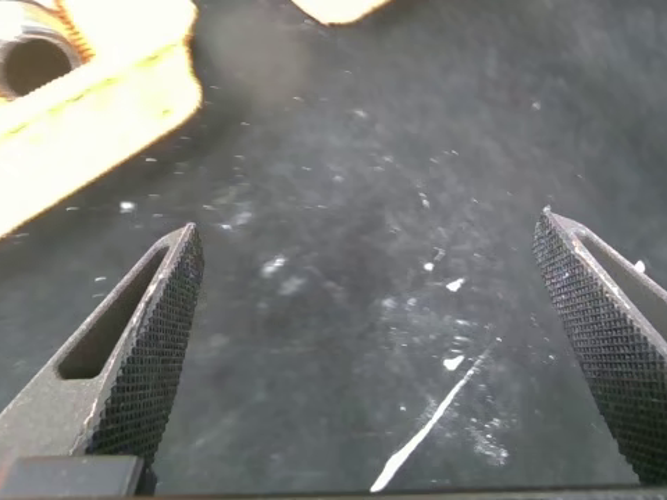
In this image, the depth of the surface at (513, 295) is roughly 27.0 cm.
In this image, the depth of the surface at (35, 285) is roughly 22.9 cm.
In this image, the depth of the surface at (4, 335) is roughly 21.7 cm.
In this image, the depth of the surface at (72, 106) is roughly 21.3 cm.
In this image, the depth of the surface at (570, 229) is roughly 10.8 cm.
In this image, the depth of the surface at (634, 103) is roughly 35.4 cm.
